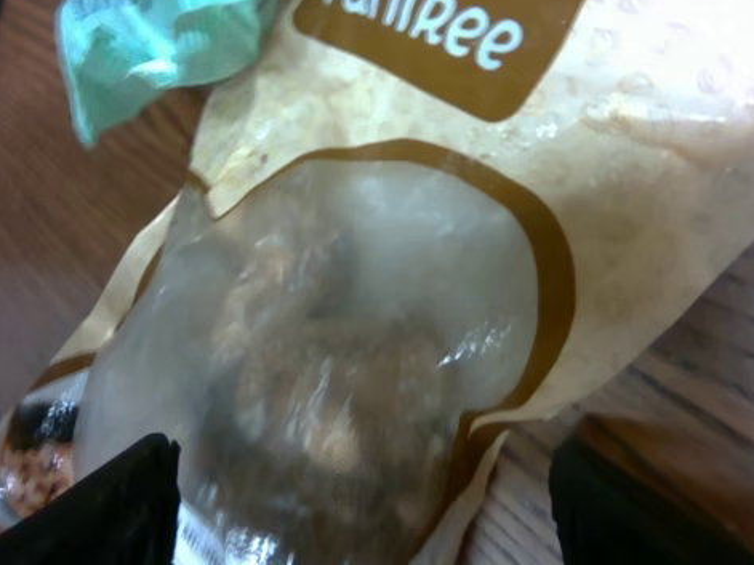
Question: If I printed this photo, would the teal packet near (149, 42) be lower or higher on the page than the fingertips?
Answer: higher

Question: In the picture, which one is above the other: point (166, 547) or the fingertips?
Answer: the fingertips

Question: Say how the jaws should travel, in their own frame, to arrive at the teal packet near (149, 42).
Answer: 49 mm to the left, 70 mm up, 48 mm forward

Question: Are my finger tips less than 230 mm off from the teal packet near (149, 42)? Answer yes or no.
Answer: yes

